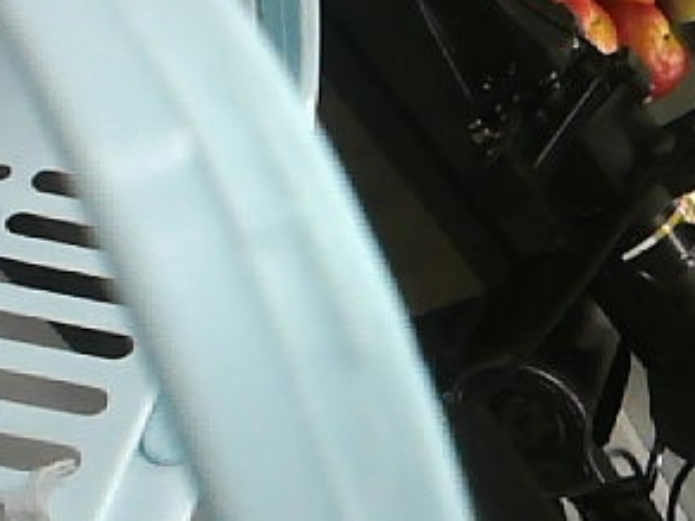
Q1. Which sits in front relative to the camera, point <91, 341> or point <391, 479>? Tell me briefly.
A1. It's point <391, 479>.

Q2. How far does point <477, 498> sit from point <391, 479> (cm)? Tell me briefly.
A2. Looks like 1.8 centimetres.

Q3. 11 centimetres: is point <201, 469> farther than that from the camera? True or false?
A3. false

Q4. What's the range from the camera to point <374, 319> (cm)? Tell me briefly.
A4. It's about 6.9 centimetres away.

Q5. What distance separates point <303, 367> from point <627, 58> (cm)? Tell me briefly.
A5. I'd say 39.3 centimetres.

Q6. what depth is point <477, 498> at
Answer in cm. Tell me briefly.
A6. 8.3 centimetres, roughly.

